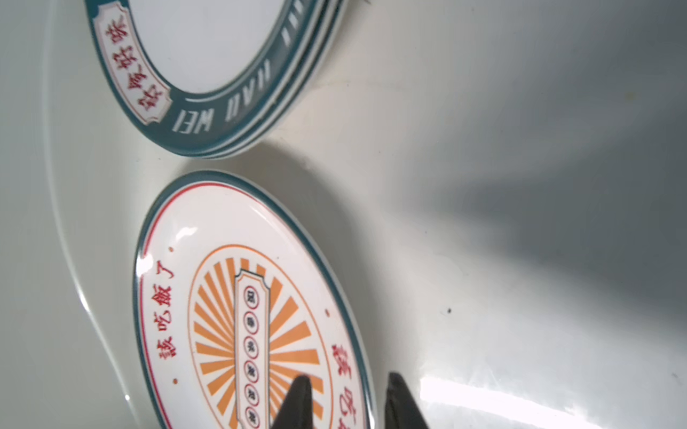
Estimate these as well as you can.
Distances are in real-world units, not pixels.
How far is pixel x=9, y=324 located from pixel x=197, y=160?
Approx. 5.4 inches
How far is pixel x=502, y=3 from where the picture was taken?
Approx. 4.1 inches
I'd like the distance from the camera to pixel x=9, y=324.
Approx. 8.0 inches
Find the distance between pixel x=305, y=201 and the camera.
Approx. 6.3 inches
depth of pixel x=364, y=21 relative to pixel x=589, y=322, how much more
Approx. 0.8 inches
